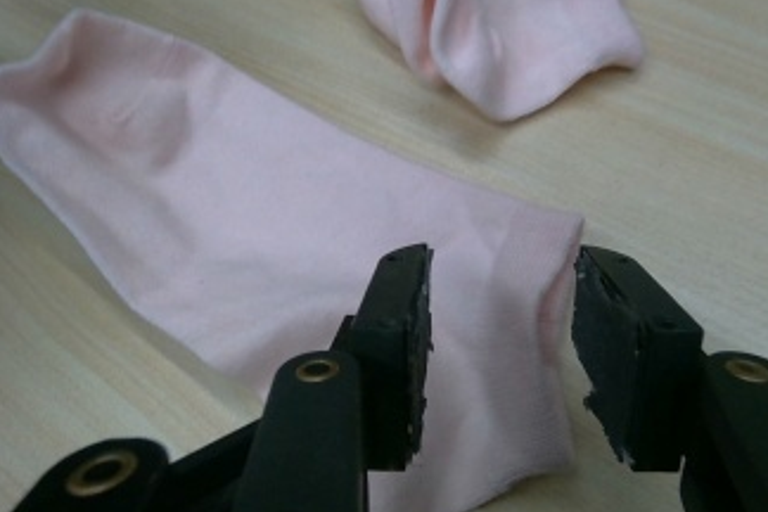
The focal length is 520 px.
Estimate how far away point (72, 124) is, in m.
0.164
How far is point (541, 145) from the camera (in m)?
0.154
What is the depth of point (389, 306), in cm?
7.8
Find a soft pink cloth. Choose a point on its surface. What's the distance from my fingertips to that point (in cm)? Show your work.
Where the fingertips would meet: at (499, 285), depth ≈ 11.2 cm
Soft pink cloth: at (503, 34), depth ≈ 15.7 cm
Forward = object depth − fingertip depth = 15.7 − 11.2 = 4.5 cm
Right of the fingertips ≈ 0.5 cm
Down from the fingertips ≈ -7.4 cm
Straight-line distance = √(forward² + right² + down²) = √(4.5² + 0.5² + (-7.4)²) = 8.7 cm
